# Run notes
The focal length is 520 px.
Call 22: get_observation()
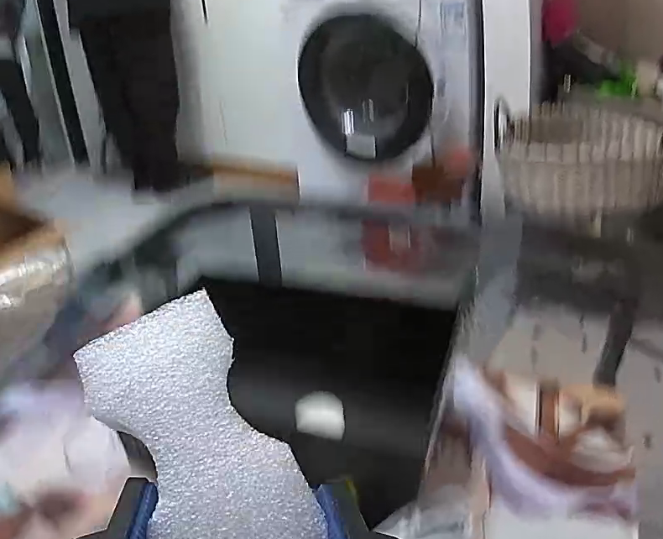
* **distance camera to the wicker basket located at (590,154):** 1.0 metres.
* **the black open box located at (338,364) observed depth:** 0.3 metres.
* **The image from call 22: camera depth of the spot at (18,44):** 2.1 metres.
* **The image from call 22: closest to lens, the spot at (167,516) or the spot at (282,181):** The spot at (167,516).
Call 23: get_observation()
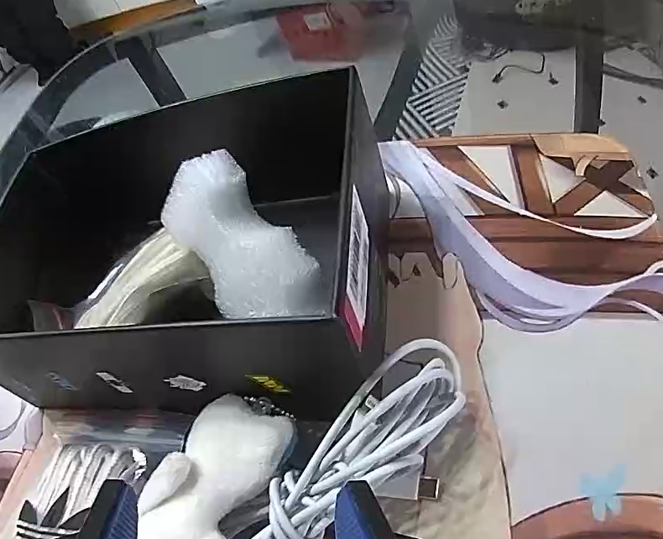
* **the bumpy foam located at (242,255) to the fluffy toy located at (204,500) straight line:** 0.1 metres.
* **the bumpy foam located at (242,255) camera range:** 0.2 metres.
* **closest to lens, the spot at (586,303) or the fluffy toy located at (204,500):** The fluffy toy located at (204,500).
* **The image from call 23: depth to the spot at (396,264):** 0.2 metres.
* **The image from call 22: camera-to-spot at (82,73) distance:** 2.1 metres.
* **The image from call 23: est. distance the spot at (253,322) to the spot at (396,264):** 0.1 metres.
